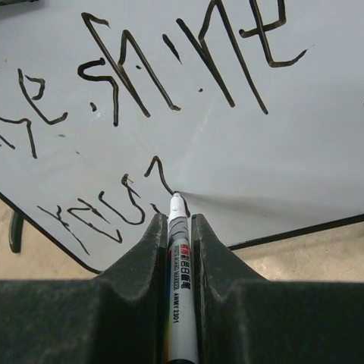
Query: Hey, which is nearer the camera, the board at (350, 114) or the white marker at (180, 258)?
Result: the white marker
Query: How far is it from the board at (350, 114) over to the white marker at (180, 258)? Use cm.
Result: ~10.5 cm
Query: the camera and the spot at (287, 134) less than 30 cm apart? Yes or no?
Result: yes
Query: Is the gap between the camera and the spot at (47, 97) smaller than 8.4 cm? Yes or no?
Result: no
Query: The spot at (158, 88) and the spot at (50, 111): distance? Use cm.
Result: ~6.2 cm
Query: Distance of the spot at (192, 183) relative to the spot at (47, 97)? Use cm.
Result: ~9.2 cm
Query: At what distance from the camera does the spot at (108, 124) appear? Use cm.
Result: ~17.7 cm
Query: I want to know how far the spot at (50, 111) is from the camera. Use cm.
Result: ~17.7 cm
